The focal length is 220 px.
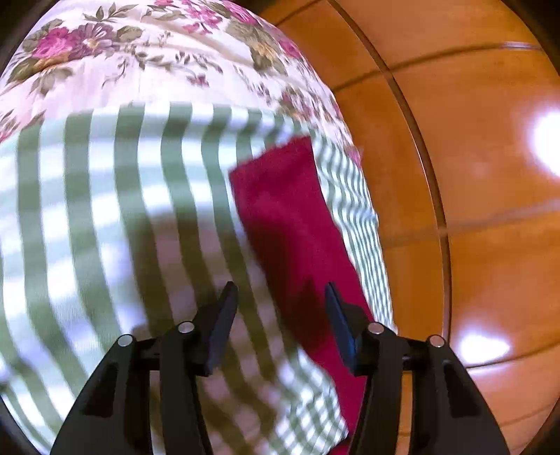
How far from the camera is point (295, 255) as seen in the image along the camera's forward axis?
13.9 centimetres

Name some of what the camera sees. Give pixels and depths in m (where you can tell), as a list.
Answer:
- garment (290,224): 0.139 m
- floral sheet (157,56)
- checked cloth (104,217): 0.063 m

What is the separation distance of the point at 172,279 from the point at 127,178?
4.9 centimetres

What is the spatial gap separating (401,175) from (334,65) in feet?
1.08

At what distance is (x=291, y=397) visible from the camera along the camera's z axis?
0.395ft

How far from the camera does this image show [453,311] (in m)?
0.35

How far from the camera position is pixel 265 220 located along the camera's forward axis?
5.15 inches

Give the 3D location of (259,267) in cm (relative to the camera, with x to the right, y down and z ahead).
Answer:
(-1.2, 1.8, 12.6)

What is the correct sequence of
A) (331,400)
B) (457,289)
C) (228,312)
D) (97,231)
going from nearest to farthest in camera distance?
(97,231)
(228,312)
(331,400)
(457,289)

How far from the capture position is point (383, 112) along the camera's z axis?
0.38 metres

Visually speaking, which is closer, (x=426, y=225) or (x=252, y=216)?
(x=252, y=216)

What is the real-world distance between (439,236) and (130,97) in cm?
50.5

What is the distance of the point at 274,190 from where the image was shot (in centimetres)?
14.0

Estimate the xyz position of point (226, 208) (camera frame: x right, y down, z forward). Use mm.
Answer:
(-29, -15, 115)

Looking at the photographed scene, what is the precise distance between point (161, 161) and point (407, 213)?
45.0 centimetres

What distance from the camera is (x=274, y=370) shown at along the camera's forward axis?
0.12 metres

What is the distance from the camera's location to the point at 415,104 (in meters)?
0.33

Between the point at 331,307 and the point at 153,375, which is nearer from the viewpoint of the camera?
the point at 153,375
